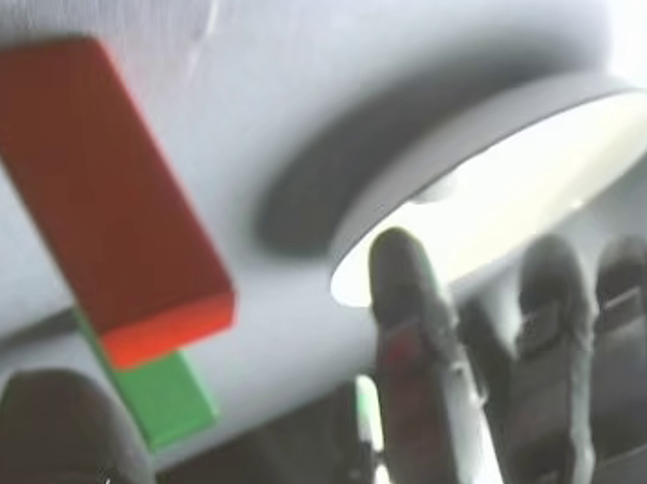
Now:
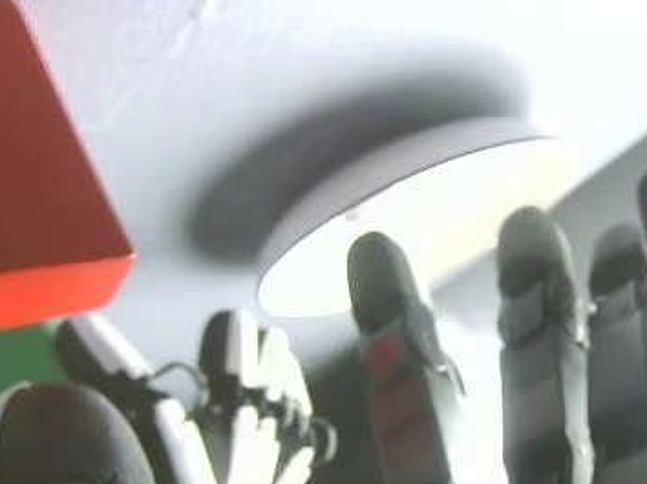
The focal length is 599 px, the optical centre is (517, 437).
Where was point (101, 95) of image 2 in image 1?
hidden
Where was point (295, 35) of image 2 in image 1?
[316, 31]
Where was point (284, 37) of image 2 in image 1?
[305, 35]
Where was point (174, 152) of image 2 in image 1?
[220, 168]
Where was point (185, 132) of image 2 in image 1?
[226, 148]
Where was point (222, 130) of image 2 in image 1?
[263, 139]
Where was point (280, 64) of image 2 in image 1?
[308, 64]
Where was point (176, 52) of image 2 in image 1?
[191, 74]
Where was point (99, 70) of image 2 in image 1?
hidden
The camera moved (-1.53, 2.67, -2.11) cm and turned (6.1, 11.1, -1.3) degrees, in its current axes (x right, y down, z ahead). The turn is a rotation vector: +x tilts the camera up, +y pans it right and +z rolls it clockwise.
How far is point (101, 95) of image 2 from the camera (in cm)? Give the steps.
In image 1: hidden, so can't triangulate
Estimated depth ≈ 16.2 cm
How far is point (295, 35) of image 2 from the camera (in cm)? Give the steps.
In image 1: (316, 31)
Lens distortion: small
Without the rotation = (316, 31) rotated by (-6.1, -11.1, 1.3) degrees = (204, 83)
Parallax in x = 204 - 295 = -91 px
Pixels from centre = 204 - 517 = -313 px
Depth = (focal length · move right - pixels from centre · move ahead) / parallax = (599 · (-1.53) - (-313) · (-2.11)) / (-91) = (-916.47 - 660.43) / (-91) = -1576.9 / (-91) = 17.3 cm
